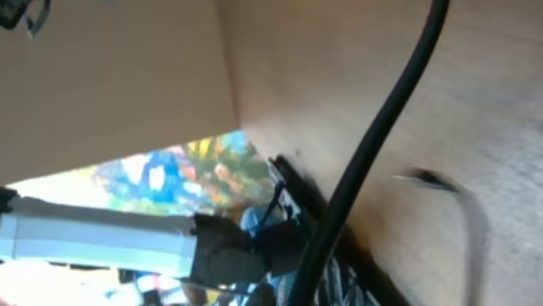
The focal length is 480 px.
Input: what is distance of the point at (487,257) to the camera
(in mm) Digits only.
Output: 284
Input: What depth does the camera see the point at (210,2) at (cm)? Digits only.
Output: 100.3
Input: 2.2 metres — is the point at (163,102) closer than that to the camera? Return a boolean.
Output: true
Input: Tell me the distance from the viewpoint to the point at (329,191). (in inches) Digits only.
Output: 22.0
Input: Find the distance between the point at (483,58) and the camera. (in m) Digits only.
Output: 0.241
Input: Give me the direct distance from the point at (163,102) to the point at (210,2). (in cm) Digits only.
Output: 23.7
